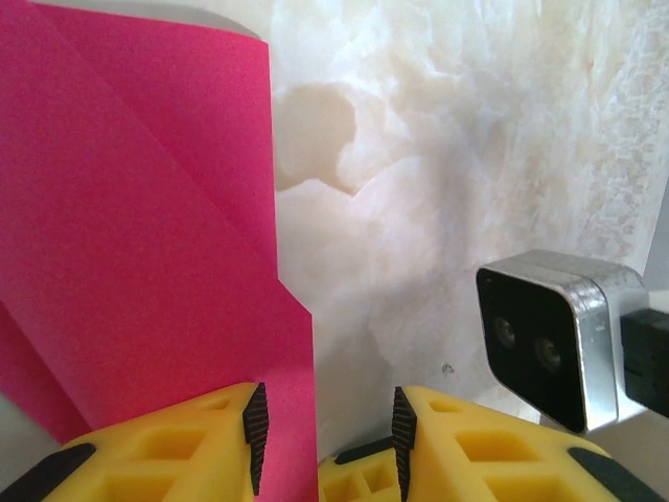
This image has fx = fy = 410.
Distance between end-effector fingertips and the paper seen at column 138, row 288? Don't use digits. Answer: two inches
